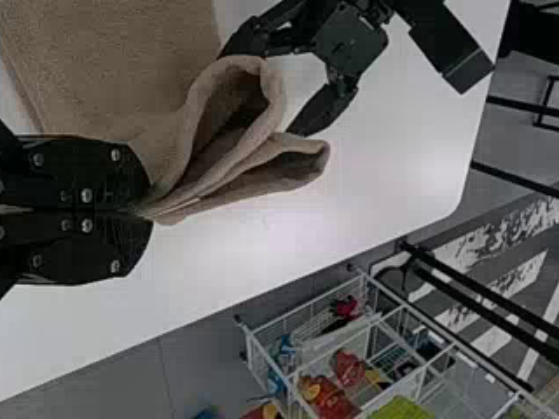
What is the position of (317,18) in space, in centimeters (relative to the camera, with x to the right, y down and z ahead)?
(3.1, -15.7, 31.0)

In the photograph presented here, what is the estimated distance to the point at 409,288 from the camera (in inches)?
95.40

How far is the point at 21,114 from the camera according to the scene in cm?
31.4

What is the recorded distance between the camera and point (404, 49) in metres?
0.524

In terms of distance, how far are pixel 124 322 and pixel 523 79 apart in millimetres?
2686

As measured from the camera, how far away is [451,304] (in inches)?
115.15

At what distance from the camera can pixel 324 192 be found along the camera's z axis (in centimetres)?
54.8

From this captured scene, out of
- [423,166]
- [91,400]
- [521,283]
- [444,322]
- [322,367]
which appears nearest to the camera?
[423,166]

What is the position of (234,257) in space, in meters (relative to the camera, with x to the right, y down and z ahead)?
(-0.059, 0.064, 0.504)

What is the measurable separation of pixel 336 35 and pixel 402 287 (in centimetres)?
226.6

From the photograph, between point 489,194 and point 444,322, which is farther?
point 444,322

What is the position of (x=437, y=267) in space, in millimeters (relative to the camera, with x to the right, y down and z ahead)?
(843, 312, 2016)

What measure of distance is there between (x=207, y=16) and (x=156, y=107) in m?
0.097

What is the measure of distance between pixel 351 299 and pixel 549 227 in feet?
8.739

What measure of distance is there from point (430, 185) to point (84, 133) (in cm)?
57.4

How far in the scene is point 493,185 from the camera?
2571 millimetres

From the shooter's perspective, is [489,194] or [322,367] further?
[489,194]

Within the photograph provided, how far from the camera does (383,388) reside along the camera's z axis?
2207 millimetres

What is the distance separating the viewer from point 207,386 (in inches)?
69.67

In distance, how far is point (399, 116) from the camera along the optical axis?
572 mm

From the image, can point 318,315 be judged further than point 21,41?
Yes

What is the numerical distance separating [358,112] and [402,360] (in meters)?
2.130

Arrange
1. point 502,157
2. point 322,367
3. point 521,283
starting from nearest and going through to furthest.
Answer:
point 322,367
point 502,157
point 521,283
